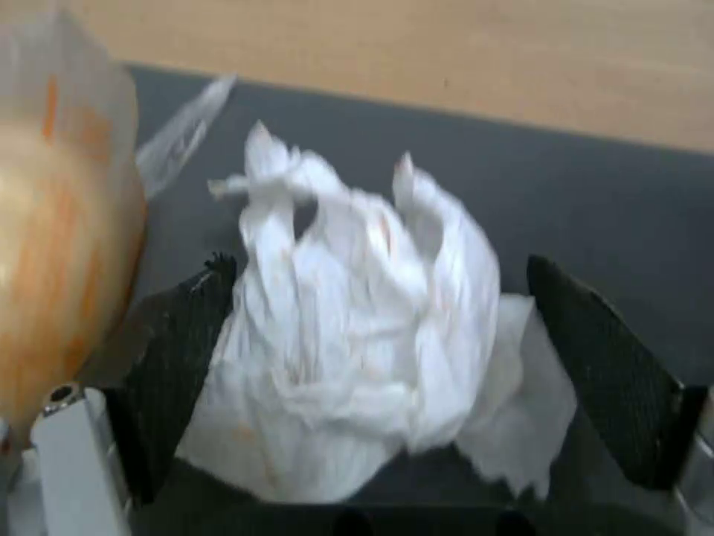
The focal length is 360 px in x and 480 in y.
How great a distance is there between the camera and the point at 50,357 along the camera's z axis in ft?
0.296

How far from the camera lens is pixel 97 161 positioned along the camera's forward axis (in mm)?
104

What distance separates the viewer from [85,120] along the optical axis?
10.3 cm

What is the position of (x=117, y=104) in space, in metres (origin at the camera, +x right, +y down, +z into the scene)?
(-0.077, -0.039, 0.116)

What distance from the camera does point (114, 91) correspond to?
0.114 meters

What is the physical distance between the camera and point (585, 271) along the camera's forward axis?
0.134m

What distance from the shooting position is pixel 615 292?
0.130 meters

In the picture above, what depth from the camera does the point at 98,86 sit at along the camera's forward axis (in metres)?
0.109

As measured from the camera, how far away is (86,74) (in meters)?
0.105
